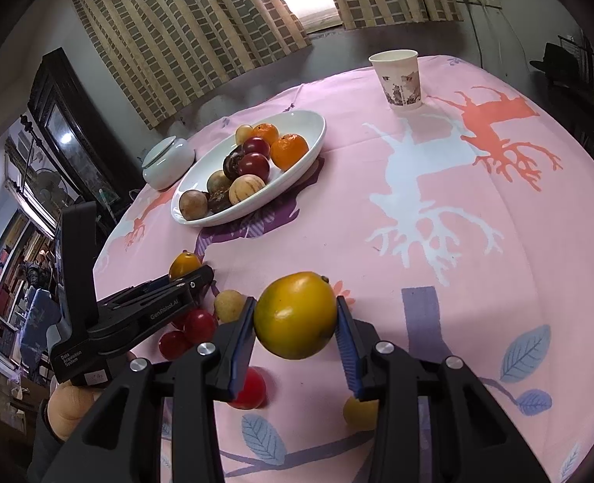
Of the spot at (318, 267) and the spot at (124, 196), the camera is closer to the spot at (318, 267).
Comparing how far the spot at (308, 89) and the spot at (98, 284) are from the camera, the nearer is the spot at (98, 284).
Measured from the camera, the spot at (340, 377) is 131 millimeters away.
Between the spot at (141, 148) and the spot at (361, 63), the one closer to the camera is the spot at (361, 63).
